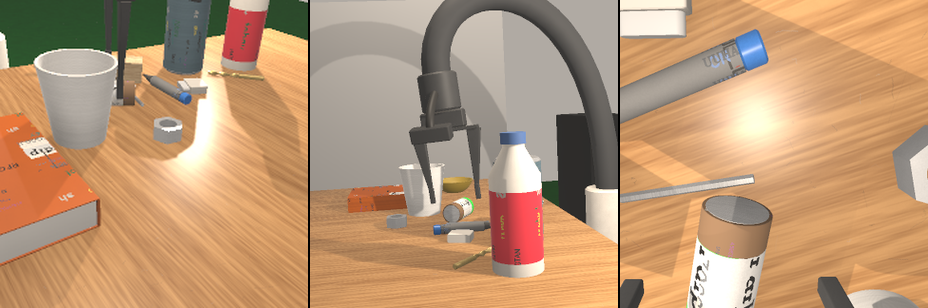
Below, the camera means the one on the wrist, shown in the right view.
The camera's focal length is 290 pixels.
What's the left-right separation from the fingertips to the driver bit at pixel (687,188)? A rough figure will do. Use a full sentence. For the fingers to line up with the driver bit at pixel (687,188), the hand should shift 2 centimetres left.
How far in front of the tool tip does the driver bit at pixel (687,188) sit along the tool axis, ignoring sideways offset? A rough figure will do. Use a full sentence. The forward distance from the fingertips along the tool axis to the driver bit at pixel (687,188) is 3 centimetres.
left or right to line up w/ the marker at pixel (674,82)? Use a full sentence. To reach the marker at pixel (674,82), the hand has to go left.
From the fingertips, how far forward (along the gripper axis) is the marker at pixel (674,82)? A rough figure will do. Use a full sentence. The approach depth from the fingertips to the marker at pixel (674,82) is about 2 centimetres.
